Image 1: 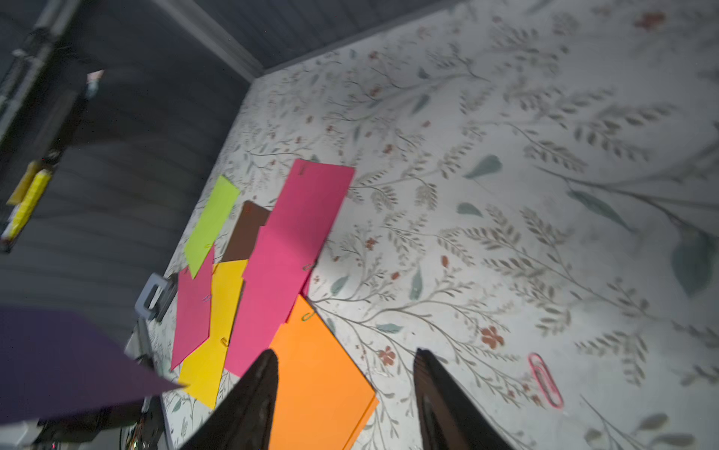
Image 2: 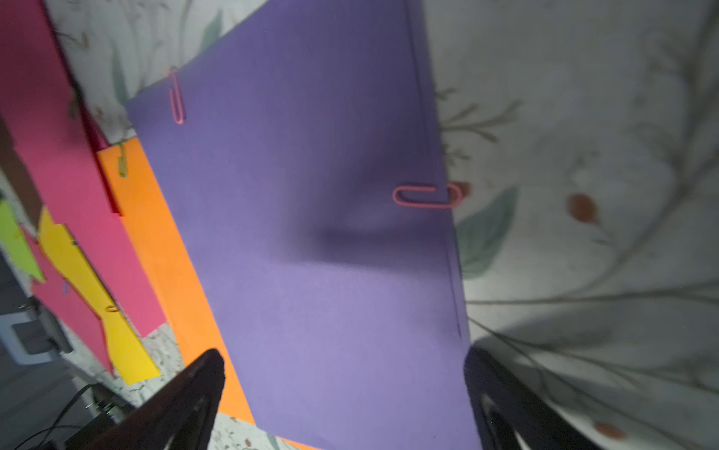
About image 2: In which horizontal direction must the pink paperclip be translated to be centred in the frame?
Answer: Right
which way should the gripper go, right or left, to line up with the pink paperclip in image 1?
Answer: Right
